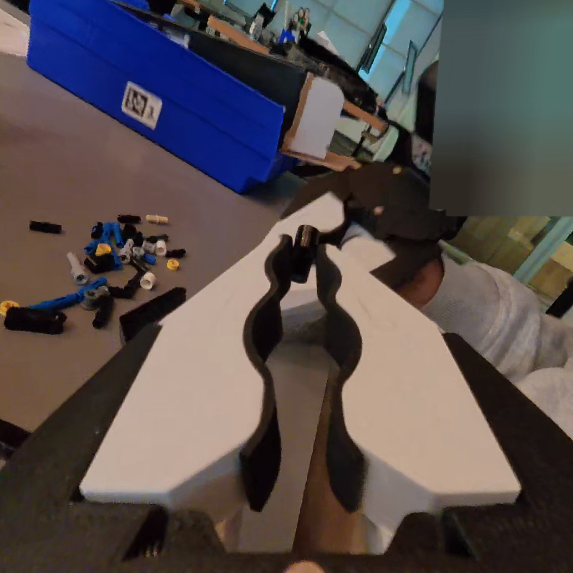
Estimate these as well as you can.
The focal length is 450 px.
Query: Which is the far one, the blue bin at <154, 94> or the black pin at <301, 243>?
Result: blue bin
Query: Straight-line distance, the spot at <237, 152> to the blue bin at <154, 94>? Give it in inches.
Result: 3.9
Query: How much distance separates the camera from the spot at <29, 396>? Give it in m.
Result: 0.181
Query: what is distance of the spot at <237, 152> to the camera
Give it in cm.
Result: 46.3
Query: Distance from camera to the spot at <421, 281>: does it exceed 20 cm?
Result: yes
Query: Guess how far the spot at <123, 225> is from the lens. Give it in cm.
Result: 31.6
